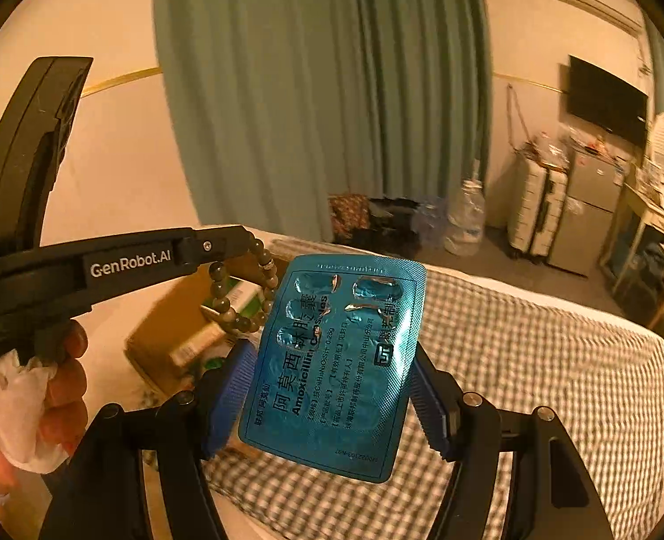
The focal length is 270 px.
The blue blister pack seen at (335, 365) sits 9.5 centimeters from the camera.
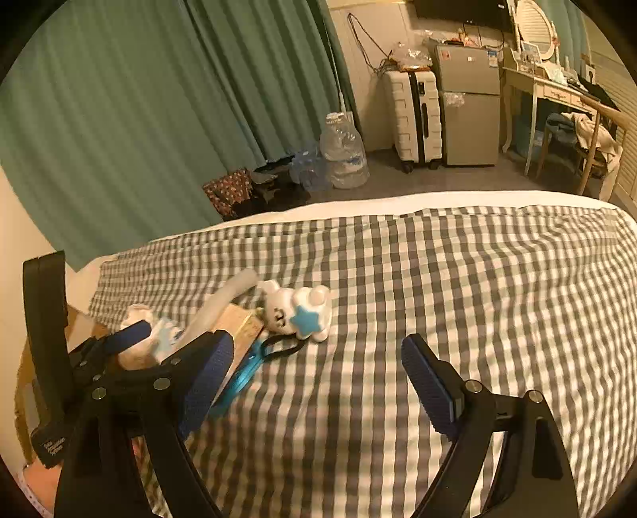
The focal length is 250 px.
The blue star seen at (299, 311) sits 20.0 centimeters from the camera.
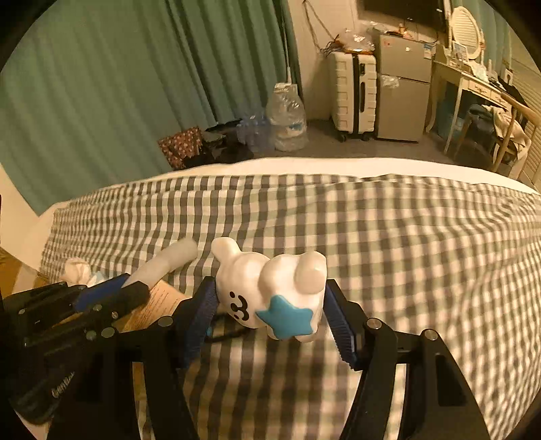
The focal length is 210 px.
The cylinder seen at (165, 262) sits 15.7 centimeters from the camera.
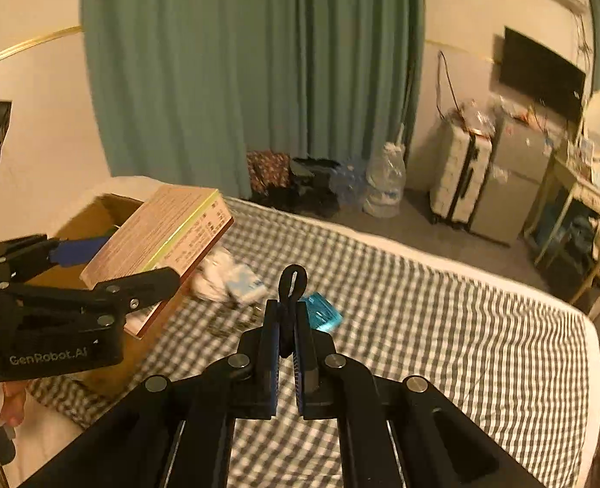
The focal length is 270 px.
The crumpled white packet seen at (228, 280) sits 40.9 centimeters from the camera.
